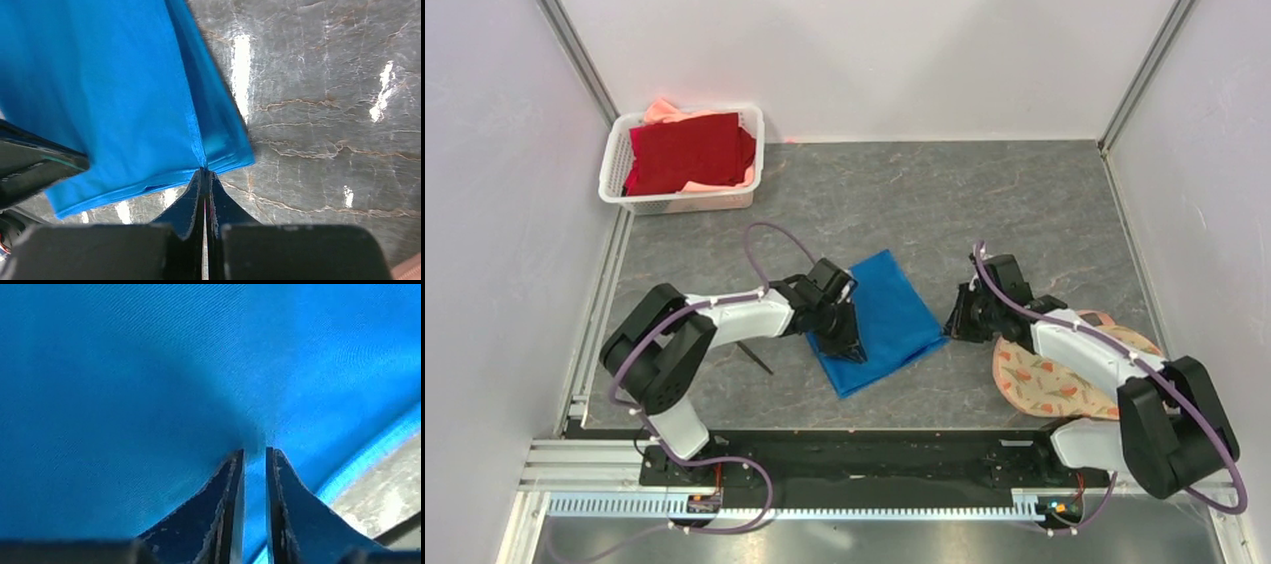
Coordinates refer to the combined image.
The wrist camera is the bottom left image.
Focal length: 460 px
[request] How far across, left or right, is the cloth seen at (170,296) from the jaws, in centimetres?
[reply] left by 2.0 centimetres
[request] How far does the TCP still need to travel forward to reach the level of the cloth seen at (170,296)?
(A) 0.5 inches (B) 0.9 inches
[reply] A
